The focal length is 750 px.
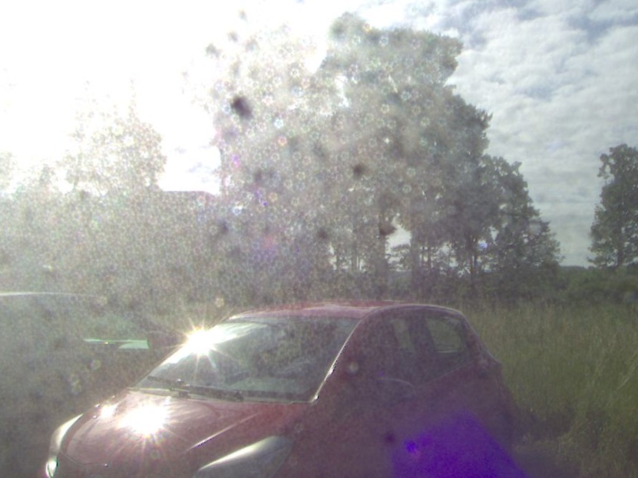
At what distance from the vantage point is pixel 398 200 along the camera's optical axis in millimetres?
58527

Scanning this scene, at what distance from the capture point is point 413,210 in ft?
205

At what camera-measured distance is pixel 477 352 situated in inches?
223

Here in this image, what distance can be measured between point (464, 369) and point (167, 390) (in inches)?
84.3

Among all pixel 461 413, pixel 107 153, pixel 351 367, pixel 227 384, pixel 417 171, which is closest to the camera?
pixel 351 367

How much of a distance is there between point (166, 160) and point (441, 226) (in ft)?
103

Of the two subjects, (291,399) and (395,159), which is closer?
(291,399)

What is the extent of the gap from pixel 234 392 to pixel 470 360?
2070 millimetres

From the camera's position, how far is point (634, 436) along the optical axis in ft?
21.2

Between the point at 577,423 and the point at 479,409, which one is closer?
the point at 479,409

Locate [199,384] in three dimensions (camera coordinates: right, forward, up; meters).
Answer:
(-0.67, 4.15, -0.78)

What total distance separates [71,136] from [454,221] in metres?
41.6

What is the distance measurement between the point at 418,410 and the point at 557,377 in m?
4.73

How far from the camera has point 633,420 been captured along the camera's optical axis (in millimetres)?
6530

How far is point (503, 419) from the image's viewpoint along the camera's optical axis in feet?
19.3

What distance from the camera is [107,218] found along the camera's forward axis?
72203mm

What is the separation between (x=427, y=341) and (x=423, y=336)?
6cm

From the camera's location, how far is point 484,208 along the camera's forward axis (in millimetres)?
49602

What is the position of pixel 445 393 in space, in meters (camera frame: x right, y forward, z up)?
(0.83, 4.86, -0.97)

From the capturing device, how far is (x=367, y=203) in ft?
204

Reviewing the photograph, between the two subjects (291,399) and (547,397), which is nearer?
(291,399)

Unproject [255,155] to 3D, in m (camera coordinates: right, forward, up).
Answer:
(-4.39, 52.70, 5.51)

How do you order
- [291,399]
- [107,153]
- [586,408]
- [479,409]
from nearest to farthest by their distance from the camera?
[291,399] → [479,409] → [586,408] → [107,153]
